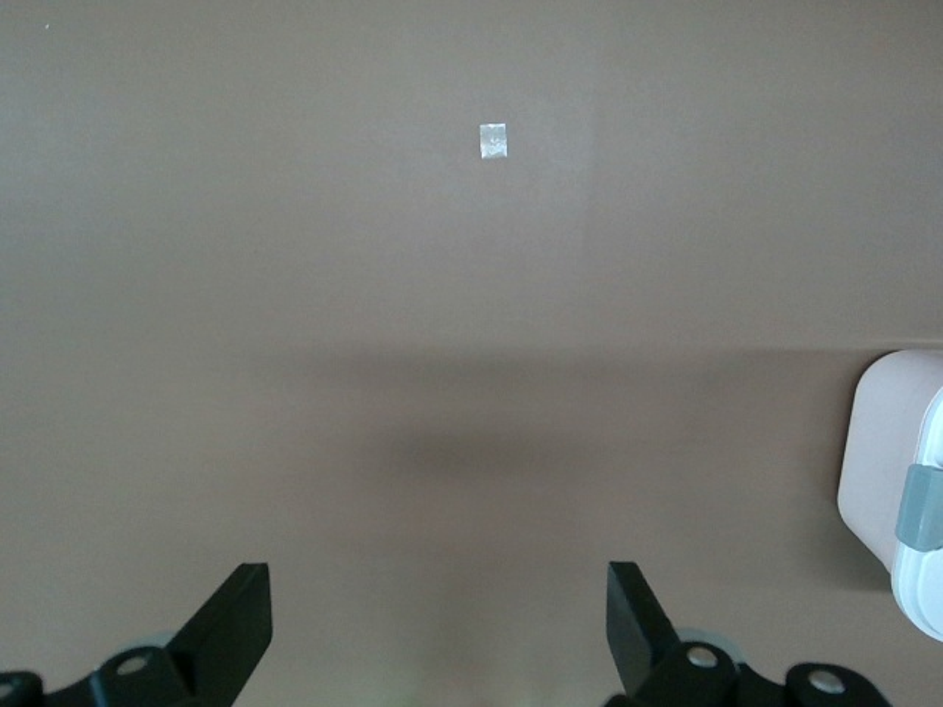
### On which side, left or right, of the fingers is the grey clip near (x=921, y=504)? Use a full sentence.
Measured against the claw, the grey clip near (x=921, y=504) lies right.

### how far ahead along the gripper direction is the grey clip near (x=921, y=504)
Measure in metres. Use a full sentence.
In the pointing direction, the distance still to close between the jaws and the grey clip near (x=921, y=504) is 0.247 m.

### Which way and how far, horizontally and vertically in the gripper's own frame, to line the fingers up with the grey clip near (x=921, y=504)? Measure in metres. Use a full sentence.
To center the grey clip near (x=921, y=504) on the tool axis, the gripper moves 0.337 m to the right and 0.066 m down.

